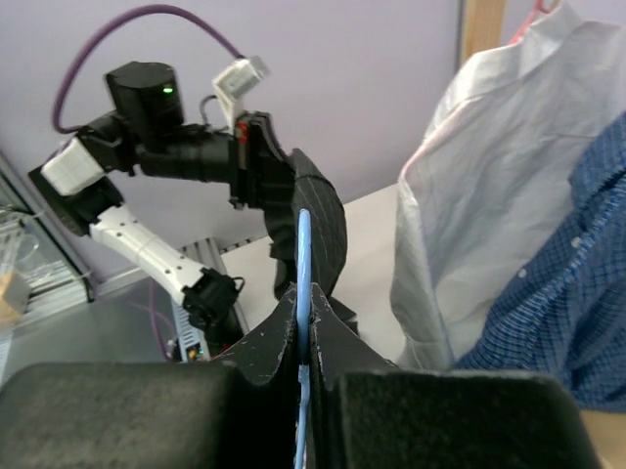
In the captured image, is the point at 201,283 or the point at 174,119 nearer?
the point at 174,119

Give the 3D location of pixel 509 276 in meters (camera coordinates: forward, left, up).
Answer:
(0.569, -0.293, -0.057)

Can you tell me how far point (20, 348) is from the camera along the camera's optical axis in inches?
30.65

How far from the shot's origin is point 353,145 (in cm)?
97.2

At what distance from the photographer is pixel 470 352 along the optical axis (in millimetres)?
349

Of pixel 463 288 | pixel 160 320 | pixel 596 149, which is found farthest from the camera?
pixel 160 320

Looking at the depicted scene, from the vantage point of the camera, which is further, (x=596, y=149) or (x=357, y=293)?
(x=357, y=293)

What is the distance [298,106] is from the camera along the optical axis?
857 millimetres

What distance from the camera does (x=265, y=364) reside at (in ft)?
0.248

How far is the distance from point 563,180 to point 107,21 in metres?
0.753

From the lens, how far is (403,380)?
3.3cm

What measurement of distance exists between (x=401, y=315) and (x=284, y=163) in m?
0.256

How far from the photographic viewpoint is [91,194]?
0.583 meters

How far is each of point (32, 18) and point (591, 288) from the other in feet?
2.668

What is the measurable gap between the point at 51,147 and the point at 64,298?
36.4 cm

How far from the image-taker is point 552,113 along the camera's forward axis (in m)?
0.457

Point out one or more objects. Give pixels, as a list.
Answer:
- hanger (304, 249)

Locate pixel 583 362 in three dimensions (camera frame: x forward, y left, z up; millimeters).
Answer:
(438, -313, -144)
